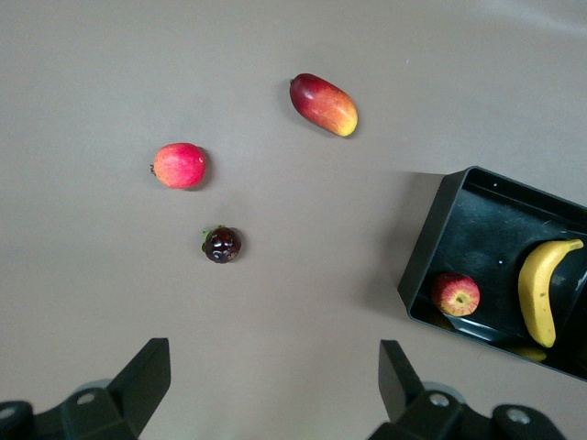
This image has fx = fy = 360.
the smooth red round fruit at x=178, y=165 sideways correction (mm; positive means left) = 171
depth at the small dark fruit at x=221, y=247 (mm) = 574
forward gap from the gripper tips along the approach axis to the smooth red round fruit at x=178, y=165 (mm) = 389
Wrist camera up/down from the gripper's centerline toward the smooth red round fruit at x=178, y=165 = up
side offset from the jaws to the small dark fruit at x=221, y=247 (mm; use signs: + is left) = 111
